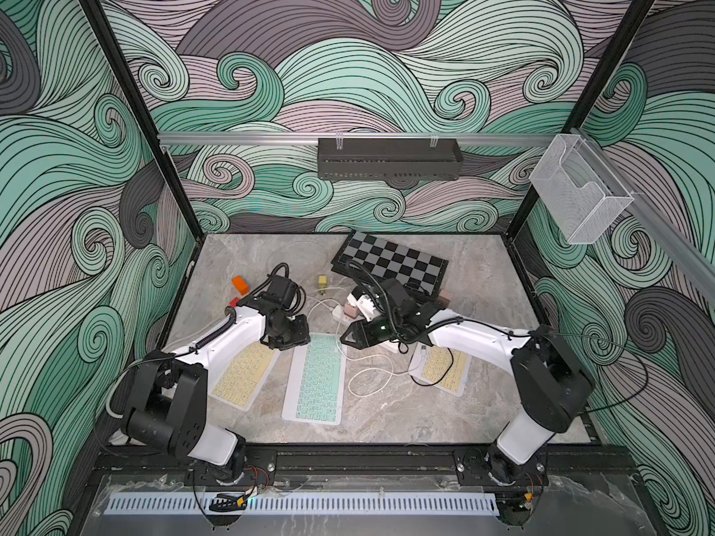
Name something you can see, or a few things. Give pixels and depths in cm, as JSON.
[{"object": "green white keyboard", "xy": [315, 394], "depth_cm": 85.5}, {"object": "black base rail", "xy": [570, 462], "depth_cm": 77.7}]
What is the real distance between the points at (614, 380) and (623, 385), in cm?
2.7
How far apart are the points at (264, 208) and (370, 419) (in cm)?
78.6
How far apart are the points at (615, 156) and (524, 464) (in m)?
0.747
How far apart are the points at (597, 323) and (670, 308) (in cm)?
20.3
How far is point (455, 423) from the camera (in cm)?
81.8
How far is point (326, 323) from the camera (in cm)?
100.1
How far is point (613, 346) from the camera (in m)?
0.824
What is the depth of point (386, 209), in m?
1.216
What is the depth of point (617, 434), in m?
0.808
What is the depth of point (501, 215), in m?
1.228
